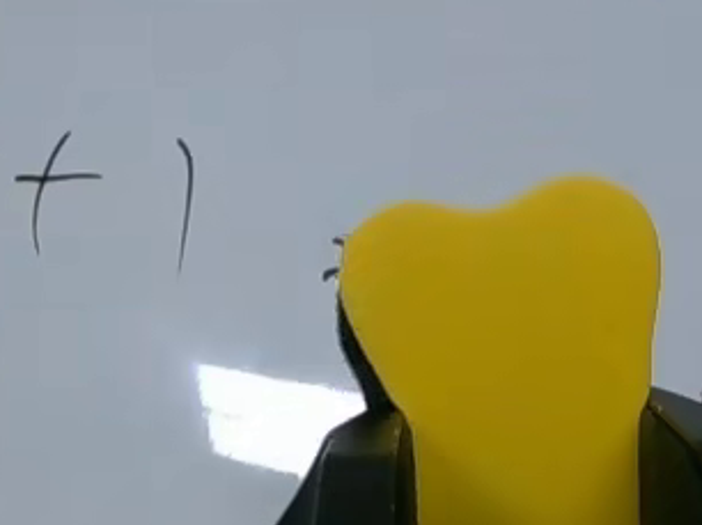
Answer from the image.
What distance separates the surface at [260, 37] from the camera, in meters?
~0.261 m
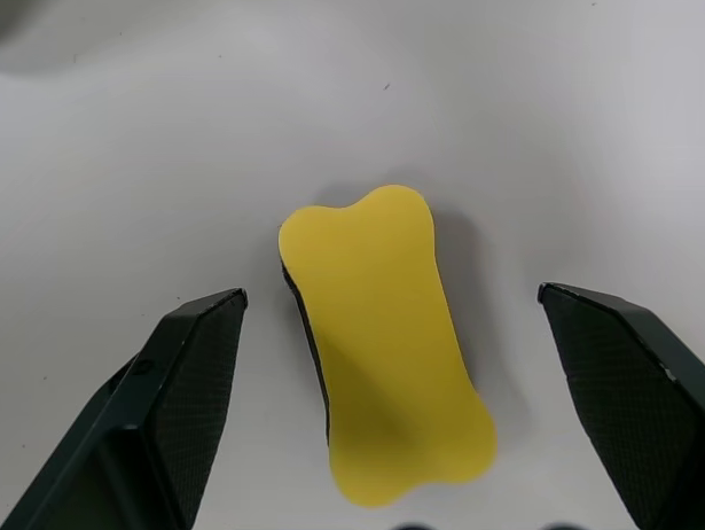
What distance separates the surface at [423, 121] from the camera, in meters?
~0.120 m
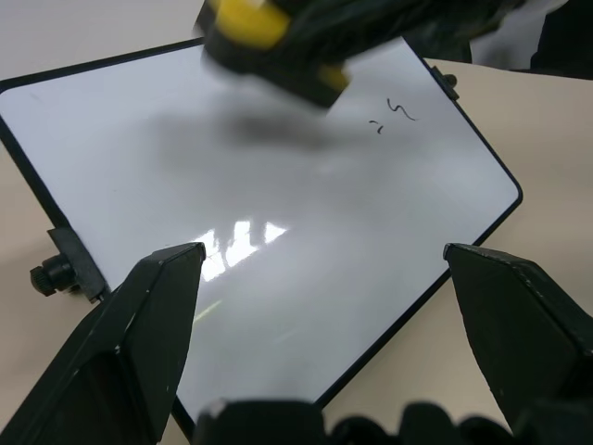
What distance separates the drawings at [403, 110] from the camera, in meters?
~0.264 m
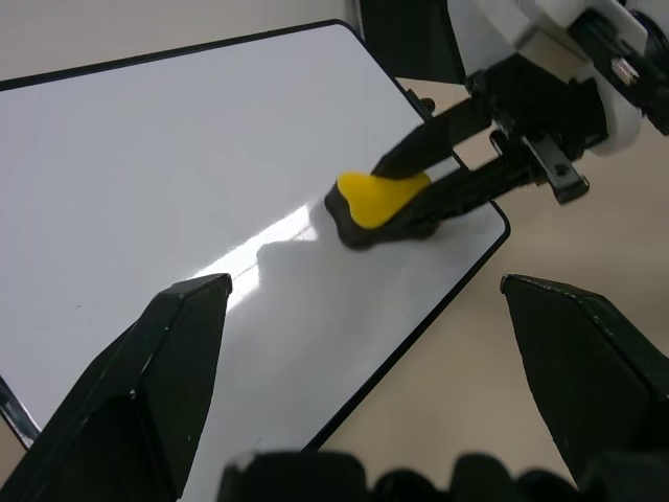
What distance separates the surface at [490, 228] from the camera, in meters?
~0.274 m
